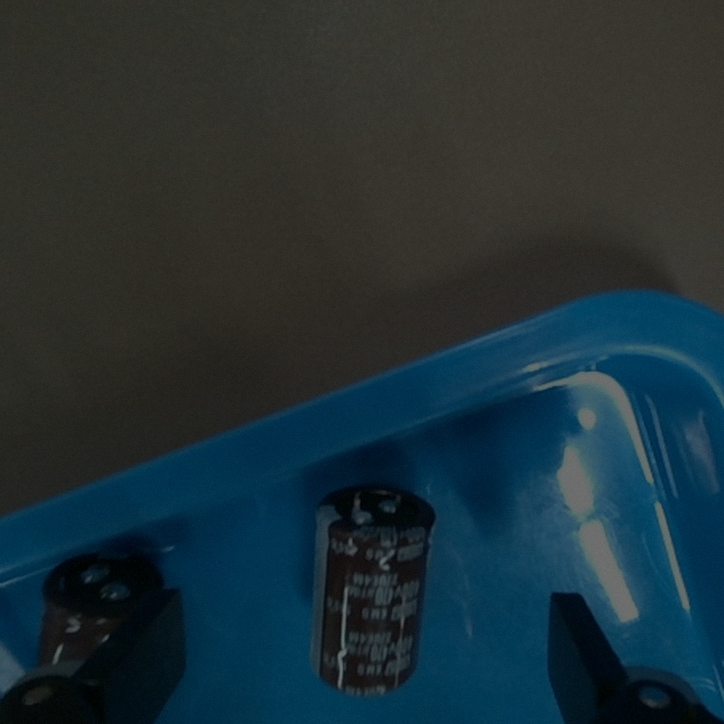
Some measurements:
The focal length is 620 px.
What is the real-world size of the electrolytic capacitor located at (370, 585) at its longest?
51mm

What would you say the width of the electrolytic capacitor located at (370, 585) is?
27mm

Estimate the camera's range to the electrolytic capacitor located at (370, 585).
146mm

